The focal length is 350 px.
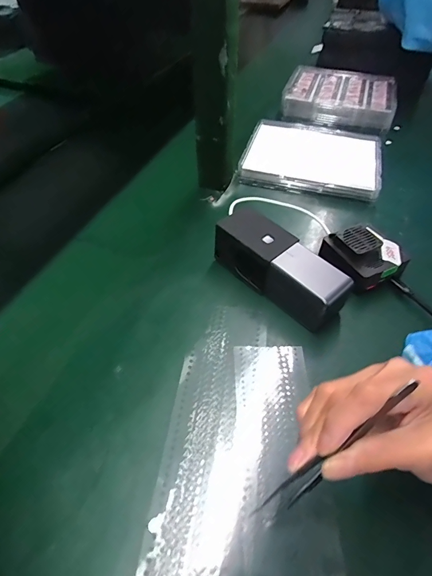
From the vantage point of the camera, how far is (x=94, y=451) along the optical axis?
0.30 m

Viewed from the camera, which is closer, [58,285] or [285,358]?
[285,358]

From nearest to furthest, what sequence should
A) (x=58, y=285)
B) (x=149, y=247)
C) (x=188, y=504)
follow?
(x=188, y=504), (x=58, y=285), (x=149, y=247)

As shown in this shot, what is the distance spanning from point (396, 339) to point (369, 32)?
67.0 centimetres

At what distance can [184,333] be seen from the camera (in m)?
0.38

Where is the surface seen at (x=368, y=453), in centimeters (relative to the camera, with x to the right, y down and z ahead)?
(7.7, 8.4, 17.9)

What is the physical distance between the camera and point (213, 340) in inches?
14.64

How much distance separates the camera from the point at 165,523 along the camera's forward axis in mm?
266

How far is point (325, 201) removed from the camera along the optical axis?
0.54 meters

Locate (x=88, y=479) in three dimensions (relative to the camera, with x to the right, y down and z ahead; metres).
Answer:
(-0.102, 0.153, 0.283)

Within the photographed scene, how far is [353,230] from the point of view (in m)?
0.42

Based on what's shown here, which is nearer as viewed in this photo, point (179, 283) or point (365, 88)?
point (179, 283)

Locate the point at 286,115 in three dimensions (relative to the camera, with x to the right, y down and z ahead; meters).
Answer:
(0.140, -0.343, 0.703)

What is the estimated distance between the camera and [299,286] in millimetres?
361

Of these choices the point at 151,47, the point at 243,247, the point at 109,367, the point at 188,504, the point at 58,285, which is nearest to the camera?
the point at 188,504

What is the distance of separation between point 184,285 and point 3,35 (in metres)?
1.19

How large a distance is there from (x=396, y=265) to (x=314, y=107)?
41.1 centimetres

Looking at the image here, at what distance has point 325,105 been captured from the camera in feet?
2.17

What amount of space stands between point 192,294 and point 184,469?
192 millimetres

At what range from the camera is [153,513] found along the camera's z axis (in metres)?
0.27

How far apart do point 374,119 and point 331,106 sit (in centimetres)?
8.2

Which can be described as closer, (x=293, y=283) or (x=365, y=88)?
(x=293, y=283)

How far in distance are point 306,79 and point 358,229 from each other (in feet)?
1.57
